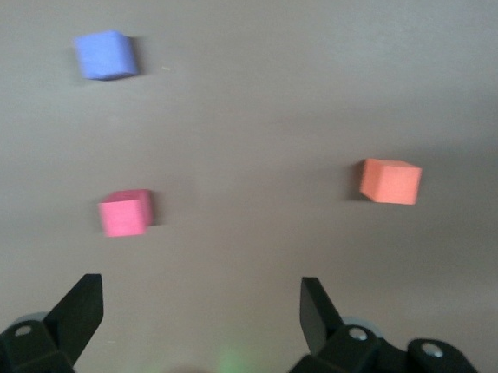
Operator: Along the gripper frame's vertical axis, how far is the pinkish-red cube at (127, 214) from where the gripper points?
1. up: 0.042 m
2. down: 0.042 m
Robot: 2
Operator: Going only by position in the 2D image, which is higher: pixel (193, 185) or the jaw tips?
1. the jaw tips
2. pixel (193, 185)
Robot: 2
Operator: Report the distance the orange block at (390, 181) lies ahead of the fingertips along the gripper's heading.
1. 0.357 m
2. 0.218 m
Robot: 1
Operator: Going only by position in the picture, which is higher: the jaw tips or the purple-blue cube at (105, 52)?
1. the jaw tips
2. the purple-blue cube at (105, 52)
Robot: 2
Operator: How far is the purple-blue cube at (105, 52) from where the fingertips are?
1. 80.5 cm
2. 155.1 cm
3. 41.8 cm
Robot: 3
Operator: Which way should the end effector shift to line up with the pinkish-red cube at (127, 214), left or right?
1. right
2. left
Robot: 2
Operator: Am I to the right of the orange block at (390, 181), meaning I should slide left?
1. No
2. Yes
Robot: 1
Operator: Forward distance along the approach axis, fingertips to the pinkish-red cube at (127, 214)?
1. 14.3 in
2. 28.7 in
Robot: 1
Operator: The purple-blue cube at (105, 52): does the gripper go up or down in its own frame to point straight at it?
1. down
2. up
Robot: 2
